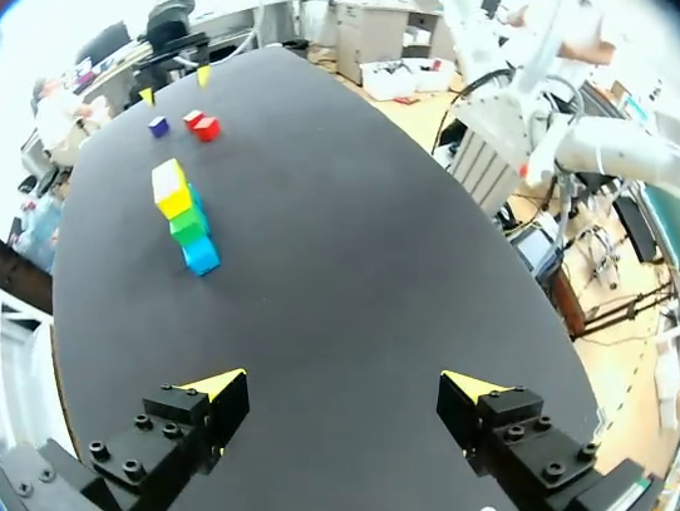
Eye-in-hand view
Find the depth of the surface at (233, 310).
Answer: about 261 millimetres
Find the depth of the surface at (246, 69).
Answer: about 531 millimetres
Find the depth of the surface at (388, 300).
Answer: about 269 millimetres
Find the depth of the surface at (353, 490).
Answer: about 178 millimetres
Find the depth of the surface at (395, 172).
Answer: about 353 millimetres
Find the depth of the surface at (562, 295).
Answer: about 934 millimetres
